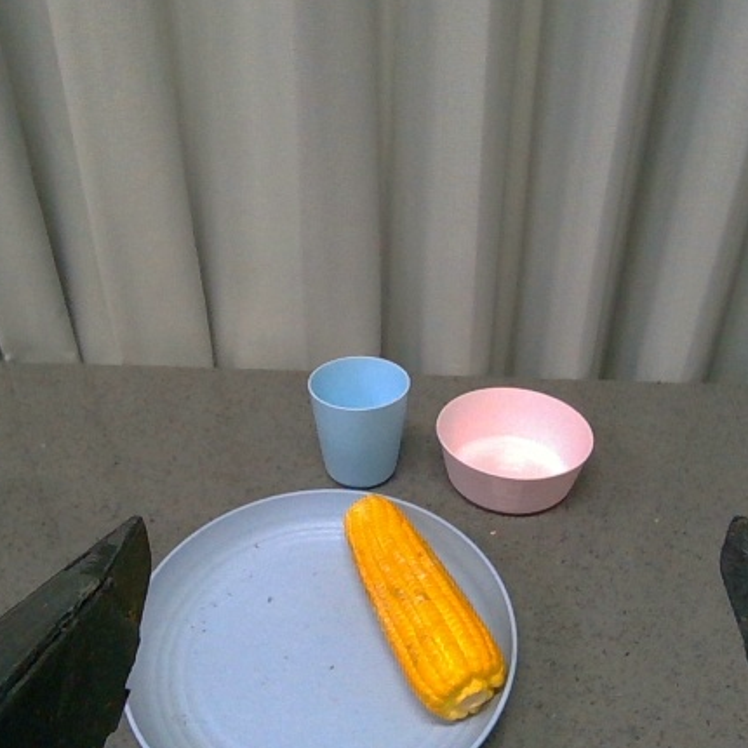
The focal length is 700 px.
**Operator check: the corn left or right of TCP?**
Right.

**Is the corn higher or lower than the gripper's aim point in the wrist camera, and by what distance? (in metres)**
0.233 meters down.

